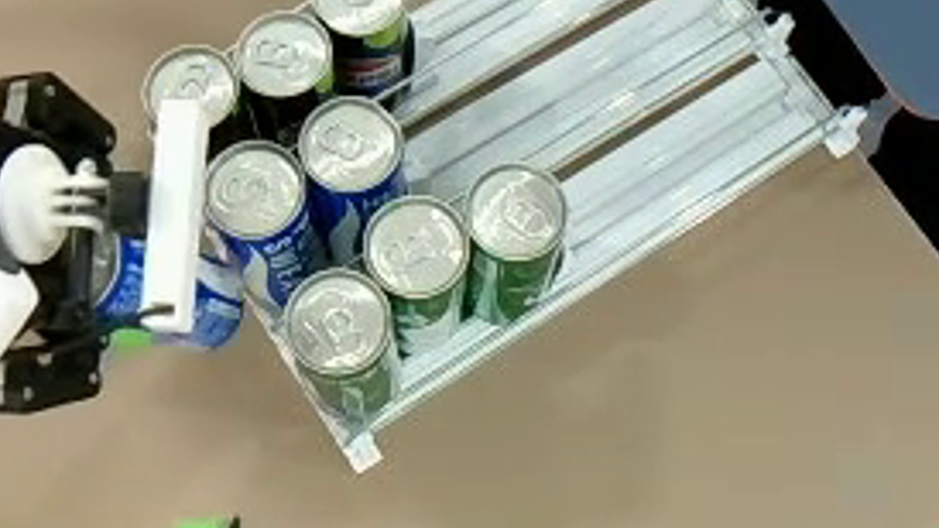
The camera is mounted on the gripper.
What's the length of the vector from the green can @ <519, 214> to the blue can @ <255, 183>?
5.2 inches.
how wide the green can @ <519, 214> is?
1.7 inches.
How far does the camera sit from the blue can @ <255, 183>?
23.4 inches.
